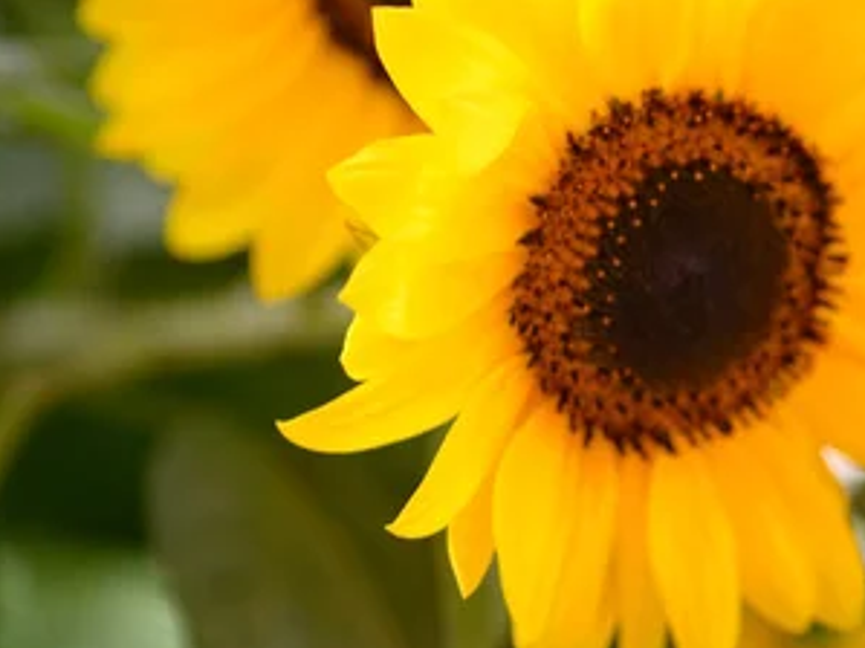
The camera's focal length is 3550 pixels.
Q1. the sunflower center near column 678, row 270, width
Report lengths in centimetres. Leave out the unit.
A1. 5.9

Q2. Please tell me the depth of the yellow petal near column 695, row 565 as seen from the camera. Report lengths in centimetres. Leave out the unit.
A2. 59.2

